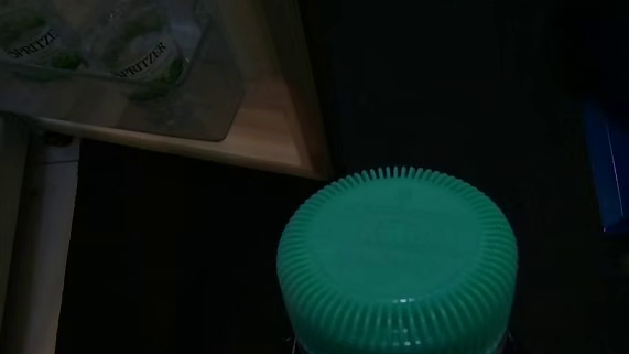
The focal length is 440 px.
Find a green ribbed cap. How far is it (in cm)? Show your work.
Position in the image: (398, 258)
Edges: (279, 275), (514, 289)
Span in pixels = sqrt((514 - 279)^2 + (289 - 275)^2) = 235 px
Real span: about 3.5 cm
Depth = focal length * real span / span in pixels = 440 * 3.5 / 235 = 6.6 cm
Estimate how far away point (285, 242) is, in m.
0.068
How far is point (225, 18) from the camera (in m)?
0.287
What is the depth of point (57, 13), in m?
0.270
